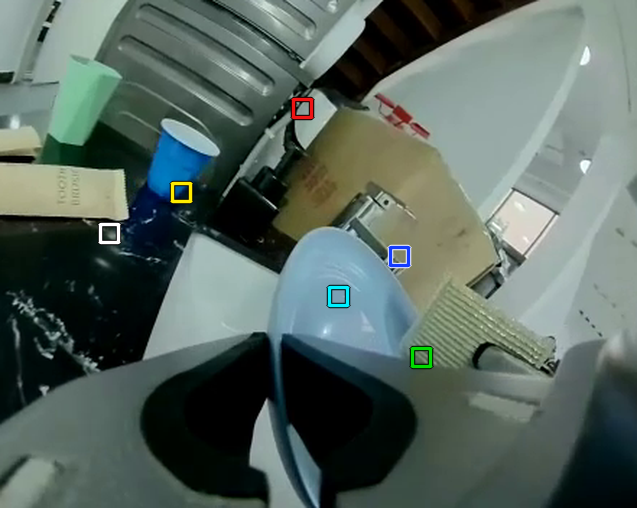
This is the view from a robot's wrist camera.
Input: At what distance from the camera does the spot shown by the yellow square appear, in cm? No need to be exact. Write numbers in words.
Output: twenty-two centimetres
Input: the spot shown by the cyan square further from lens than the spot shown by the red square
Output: nope
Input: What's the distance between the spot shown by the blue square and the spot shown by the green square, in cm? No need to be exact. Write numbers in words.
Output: thirty-four centimetres
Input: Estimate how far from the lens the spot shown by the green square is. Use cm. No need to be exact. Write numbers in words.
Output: twenty centimetres
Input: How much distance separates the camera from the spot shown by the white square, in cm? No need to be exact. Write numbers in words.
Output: twelve centimetres
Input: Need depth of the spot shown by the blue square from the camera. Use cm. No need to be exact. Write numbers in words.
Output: fifty-one centimetres
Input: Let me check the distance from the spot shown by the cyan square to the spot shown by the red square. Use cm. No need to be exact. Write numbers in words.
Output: one hundred twenty-seven centimetres
